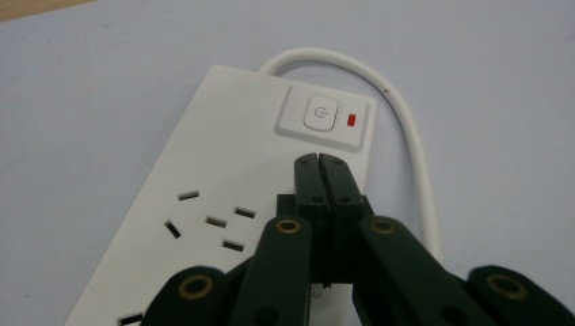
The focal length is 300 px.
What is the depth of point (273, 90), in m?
0.141
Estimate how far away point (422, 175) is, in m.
0.134
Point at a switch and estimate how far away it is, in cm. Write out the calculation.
Pixel: (322, 106)
Opposite edges: (306, 109), (335, 117)
Apparent span = √((335 - 306)² + (117 - 109)²) = 30 px
Real span ≈ 1.3 cm
Distance from the camera = focal length · real span / apparent span = 300 · 1.3 / 30 = 13.0 cm
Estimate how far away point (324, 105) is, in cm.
13.4
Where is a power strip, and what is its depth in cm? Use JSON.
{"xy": [261, 118], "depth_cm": 13.3}
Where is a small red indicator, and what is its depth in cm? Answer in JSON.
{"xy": [351, 116], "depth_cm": 13.2}
